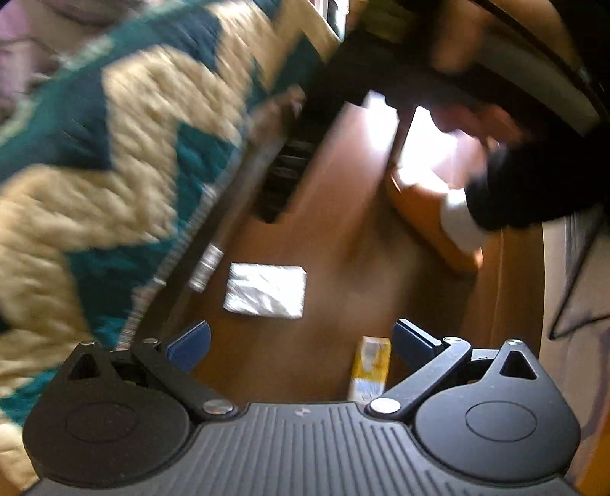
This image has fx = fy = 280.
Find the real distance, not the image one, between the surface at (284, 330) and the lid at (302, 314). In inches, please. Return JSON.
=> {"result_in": null}
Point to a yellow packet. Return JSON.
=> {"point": [372, 366]}
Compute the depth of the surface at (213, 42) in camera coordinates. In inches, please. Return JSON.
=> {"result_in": 8.9}
